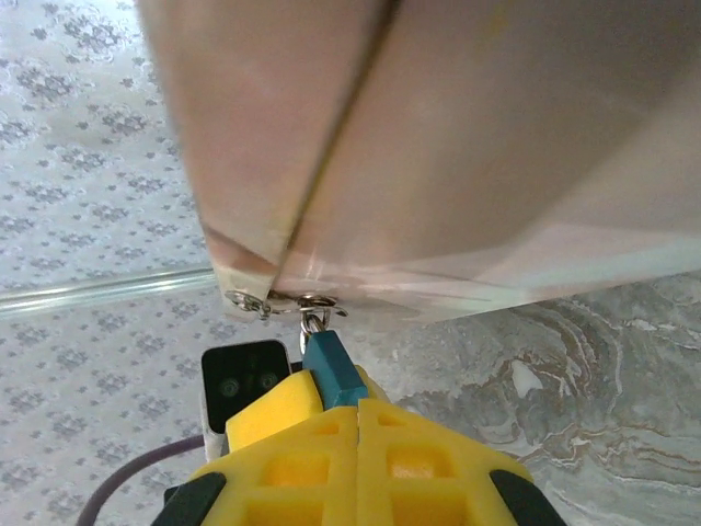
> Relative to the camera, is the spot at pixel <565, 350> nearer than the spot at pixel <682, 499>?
No.
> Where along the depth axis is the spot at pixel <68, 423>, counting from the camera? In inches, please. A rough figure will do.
27 inches.
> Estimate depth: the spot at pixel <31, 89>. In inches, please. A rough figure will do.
19 inches.
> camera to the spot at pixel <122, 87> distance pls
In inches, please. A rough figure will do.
20 inches.
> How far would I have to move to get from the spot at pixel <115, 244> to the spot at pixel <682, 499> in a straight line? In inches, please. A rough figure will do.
31 inches.
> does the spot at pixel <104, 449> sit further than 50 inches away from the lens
No.
